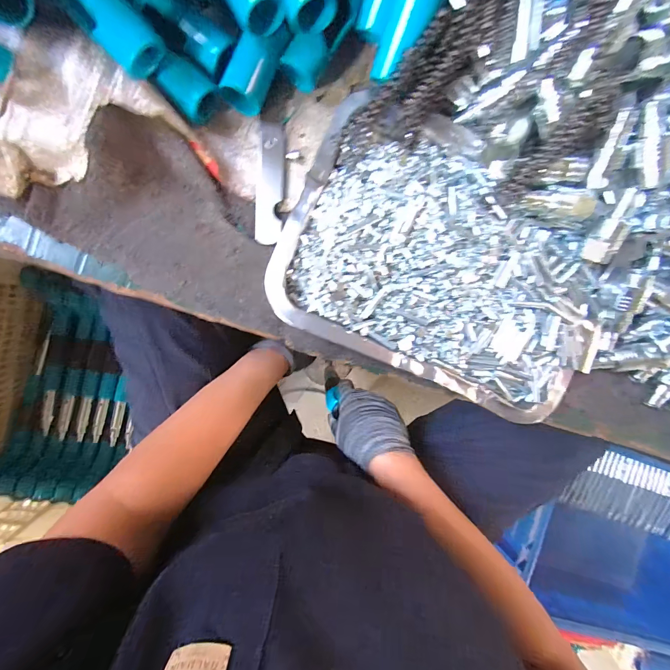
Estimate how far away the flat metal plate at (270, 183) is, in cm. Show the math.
Opposite edges: (275, 123), (266, 245)
True span ≈ 9.6 cm
Span in the image = √((275 − 266)² + (245 − 123)²) = 122 px
Focal length ≈ 330 px
Depth = focal length × true span / span in the image = 330 × 9.6 / 122 = 26.0 cm
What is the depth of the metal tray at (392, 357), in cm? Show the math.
Opposite edges: (336, 107), (553, 413)
True span ≈ 29.9 cm
Span in the image = √((553 − 336)² + (413 − 107)²) = 375 px
Depth = focal length × true span / span in the image = 330 × 29.9 / 375 = 26.3 cm
